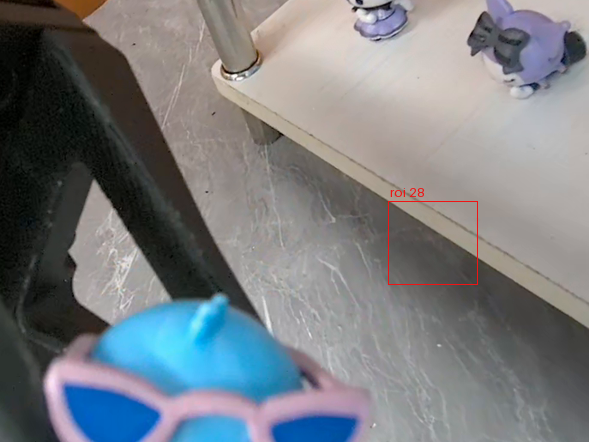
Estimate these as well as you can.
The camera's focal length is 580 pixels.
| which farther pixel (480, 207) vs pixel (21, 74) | pixel (480, 207) |
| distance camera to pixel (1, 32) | 87 mm |
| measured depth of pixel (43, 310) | 113 mm |
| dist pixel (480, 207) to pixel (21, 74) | 232 mm |
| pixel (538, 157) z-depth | 293 mm |
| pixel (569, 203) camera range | 276 mm |
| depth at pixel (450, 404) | 304 mm |
